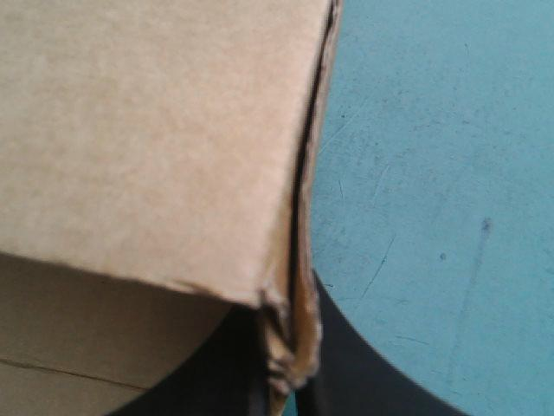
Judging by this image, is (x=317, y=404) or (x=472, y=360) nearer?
(x=317, y=404)

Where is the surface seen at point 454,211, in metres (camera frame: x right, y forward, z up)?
(0.117, 0.282, -0.015)

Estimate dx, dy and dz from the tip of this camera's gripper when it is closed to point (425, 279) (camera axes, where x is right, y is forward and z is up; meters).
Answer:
(0.090, 0.142, -0.024)

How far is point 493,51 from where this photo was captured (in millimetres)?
334

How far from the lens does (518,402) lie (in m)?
0.239

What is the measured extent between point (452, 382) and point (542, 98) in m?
0.214

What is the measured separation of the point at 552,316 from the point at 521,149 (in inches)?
4.43

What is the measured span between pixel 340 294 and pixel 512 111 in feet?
0.613

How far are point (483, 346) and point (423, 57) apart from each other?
207 mm

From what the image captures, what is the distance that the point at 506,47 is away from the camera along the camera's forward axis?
33.6 centimetres

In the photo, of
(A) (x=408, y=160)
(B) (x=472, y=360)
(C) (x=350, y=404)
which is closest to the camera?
(C) (x=350, y=404)

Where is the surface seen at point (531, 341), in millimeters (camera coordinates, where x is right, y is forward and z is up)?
(149, 252, -90)

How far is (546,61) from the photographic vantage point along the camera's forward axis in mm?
331

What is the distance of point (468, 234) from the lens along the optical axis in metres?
0.276

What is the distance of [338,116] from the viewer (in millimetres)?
308

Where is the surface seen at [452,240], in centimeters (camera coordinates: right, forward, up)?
(11.2, 27.4, -3.4)

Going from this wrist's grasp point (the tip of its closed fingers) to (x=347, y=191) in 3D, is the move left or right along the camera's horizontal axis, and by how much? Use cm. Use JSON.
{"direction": "right", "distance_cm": 4.6}

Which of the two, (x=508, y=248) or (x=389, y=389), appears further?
(x=508, y=248)

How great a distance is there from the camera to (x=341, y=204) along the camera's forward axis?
0.924 ft

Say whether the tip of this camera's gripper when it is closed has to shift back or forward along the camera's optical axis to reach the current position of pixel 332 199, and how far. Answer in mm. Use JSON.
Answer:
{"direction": "forward", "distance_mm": 160}

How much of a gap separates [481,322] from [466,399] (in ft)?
0.143

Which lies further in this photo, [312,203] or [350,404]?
[312,203]

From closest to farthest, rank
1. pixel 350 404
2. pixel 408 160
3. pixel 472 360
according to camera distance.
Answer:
1. pixel 350 404
2. pixel 472 360
3. pixel 408 160

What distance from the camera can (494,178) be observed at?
0.292 metres

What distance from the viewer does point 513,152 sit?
300 mm

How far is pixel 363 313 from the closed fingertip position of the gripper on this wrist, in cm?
14.8

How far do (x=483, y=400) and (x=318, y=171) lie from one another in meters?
0.163
